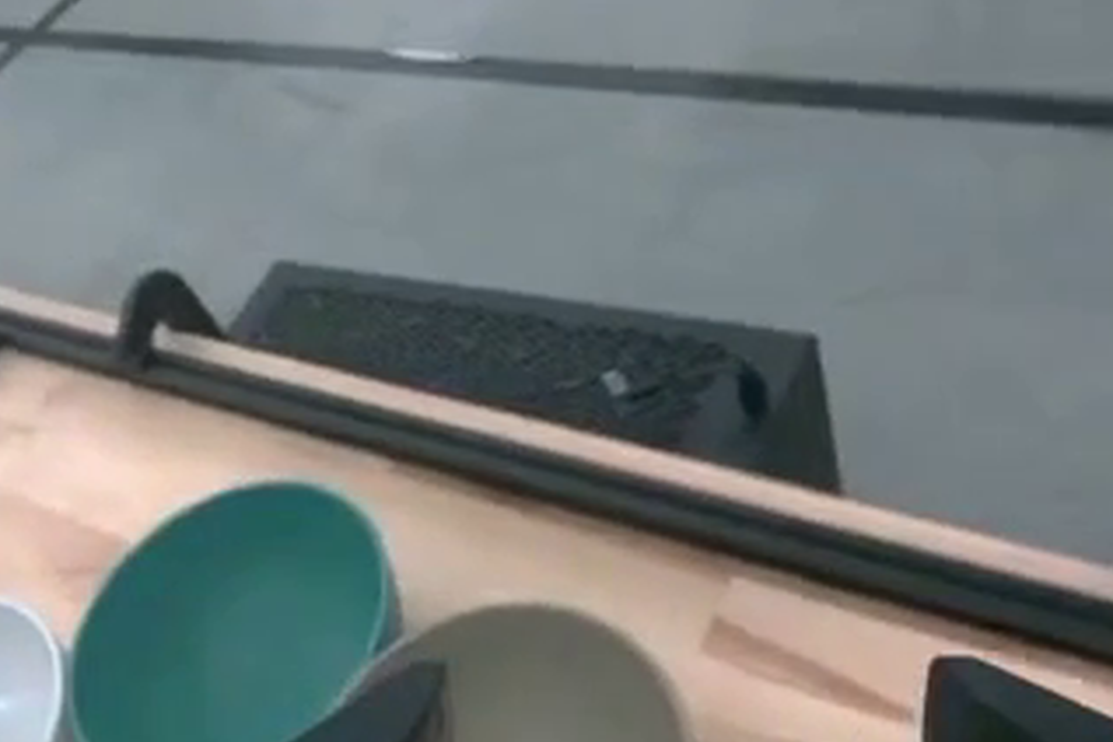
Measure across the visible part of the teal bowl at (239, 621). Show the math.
Real span ≈ 15.0 cm
Opposite edges: (75, 732), (375, 532)
Span in the image = √((375 − 75)² + (732 − 532)²) = 361 px
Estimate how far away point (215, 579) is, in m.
0.537
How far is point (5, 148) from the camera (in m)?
2.785
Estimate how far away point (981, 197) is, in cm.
180.9
